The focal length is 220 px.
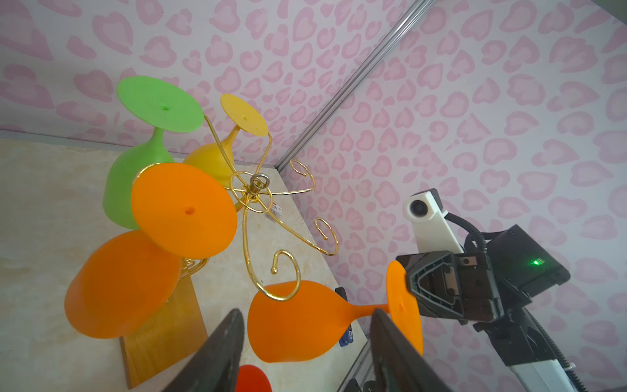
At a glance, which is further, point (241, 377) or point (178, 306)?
point (178, 306)

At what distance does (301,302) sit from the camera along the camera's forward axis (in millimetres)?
230

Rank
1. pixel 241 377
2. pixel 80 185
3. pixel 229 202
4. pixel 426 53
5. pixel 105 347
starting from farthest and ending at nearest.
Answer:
pixel 426 53 > pixel 80 185 > pixel 105 347 > pixel 241 377 > pixel 229 202

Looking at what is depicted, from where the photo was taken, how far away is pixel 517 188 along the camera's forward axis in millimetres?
587

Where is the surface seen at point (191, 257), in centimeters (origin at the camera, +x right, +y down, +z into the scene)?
(-7.4, 3.7, 14.4)

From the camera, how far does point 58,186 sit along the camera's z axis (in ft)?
1.324

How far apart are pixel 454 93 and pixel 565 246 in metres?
0.462

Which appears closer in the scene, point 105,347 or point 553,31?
point 105,347

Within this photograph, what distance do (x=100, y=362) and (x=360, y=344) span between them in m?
0.657

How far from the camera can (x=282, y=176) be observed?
3.385 feet

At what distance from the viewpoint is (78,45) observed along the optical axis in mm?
378

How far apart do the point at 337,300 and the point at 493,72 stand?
748mm

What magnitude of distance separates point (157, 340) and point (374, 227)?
67.5cm

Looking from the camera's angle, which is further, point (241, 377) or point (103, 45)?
point (103, 45)

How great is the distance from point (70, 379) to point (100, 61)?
48.4cm

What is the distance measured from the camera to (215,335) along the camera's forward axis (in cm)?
7.6

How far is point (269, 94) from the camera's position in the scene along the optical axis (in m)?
0.676

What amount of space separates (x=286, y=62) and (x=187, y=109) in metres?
0.467

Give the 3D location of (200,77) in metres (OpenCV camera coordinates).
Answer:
(-0.252, -0.268, 0.530)

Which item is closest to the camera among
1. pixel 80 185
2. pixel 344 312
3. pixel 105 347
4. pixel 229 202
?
pixel 229 202

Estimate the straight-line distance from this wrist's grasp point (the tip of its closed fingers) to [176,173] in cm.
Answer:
14.1

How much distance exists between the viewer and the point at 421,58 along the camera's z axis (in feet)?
2.298

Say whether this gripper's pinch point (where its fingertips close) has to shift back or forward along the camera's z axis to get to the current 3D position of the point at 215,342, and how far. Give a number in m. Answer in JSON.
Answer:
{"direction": "back", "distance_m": 0.021}

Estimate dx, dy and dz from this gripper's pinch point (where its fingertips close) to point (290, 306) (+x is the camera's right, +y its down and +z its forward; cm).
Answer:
(-1.4, 5.9, 13.8)

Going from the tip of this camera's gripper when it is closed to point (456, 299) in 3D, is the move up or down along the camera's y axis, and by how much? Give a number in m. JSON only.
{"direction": "down", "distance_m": 0.054}

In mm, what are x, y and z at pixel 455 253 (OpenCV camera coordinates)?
(191, 68, 277)

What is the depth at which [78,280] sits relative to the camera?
0.197m
